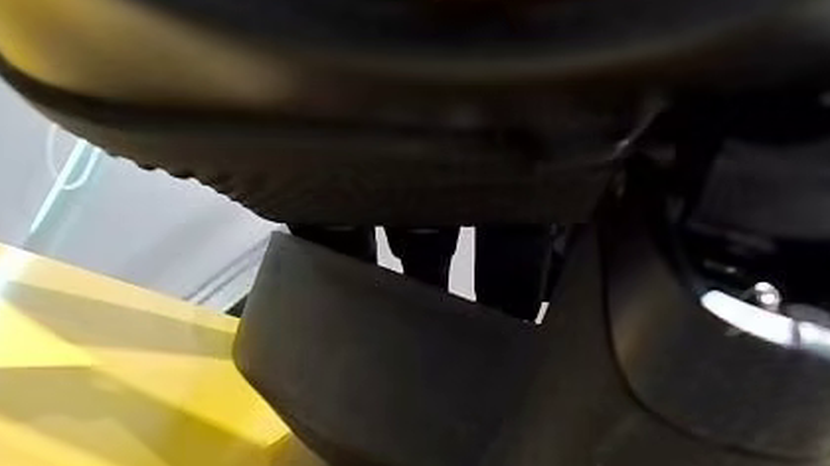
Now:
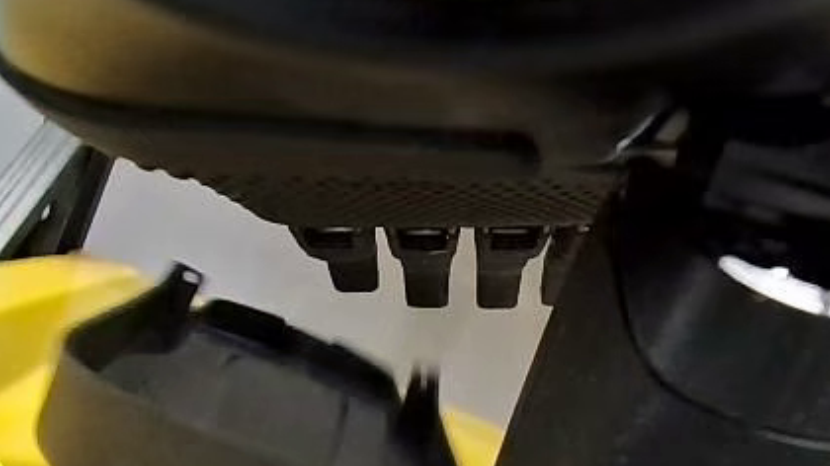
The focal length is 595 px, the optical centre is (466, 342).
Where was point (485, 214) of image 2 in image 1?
on the gripper
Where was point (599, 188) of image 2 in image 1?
on the gripper
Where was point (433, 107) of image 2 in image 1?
on the gripper
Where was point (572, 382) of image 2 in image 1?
on the gripper
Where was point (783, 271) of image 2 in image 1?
moved
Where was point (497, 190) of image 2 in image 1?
on the gripper
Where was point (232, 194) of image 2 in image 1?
on the gripper
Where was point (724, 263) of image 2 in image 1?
moved
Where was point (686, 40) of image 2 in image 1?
on the gripper
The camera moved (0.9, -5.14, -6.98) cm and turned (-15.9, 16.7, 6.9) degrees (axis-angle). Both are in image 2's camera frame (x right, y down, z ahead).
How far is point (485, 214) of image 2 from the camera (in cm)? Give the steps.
In image 1: it moves with the camera, so can't triangulate
Depth ≈ 8.6 cm
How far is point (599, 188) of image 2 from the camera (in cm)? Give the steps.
In image 1: it moves with the camera, so can't triangulate
Depth ≈ 7.0 cm
